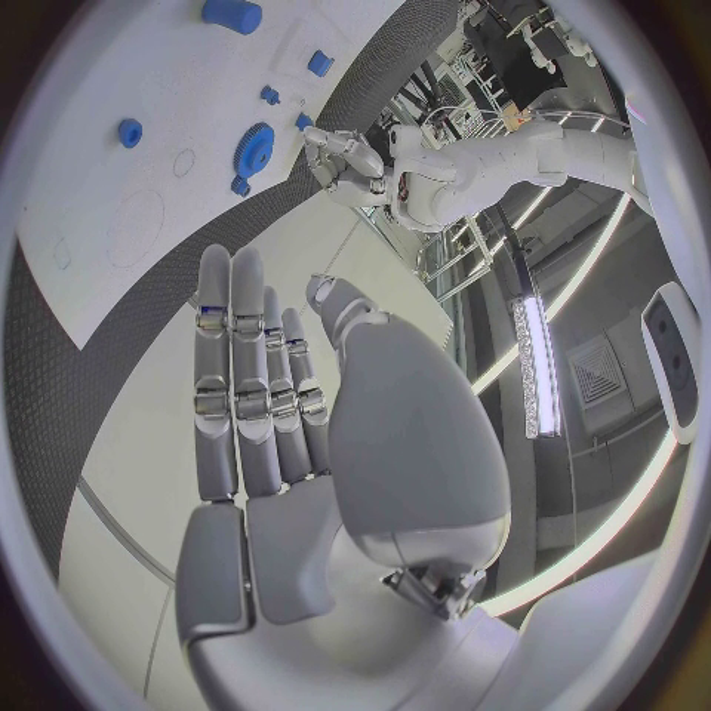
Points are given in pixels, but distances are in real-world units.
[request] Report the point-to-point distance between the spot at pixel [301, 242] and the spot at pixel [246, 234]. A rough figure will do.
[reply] roughly 882 millimeters
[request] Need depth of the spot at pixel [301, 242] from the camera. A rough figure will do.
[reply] roughly 1174 millimeters
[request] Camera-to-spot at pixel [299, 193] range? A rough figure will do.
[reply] roughly 487 millimeters
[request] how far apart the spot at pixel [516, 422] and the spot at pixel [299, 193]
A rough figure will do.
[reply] roughly 2629 millimeters
